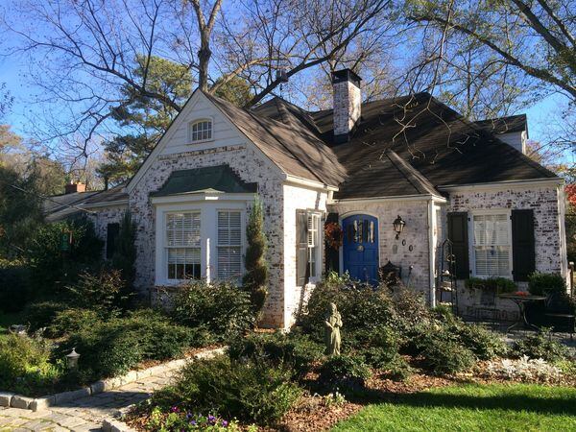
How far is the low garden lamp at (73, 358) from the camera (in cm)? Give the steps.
Opposite edges: (75, 348), (69, 368)
True size ≈ 32.5 cm
Size in the image = √((75 - 69)² + (368 - 348)²) = 21 px
Focal length ≈ 460 px
Distance from the camera = focal length · true size / size in the image = 460 · 32.5 / 21 = 711.9 cm
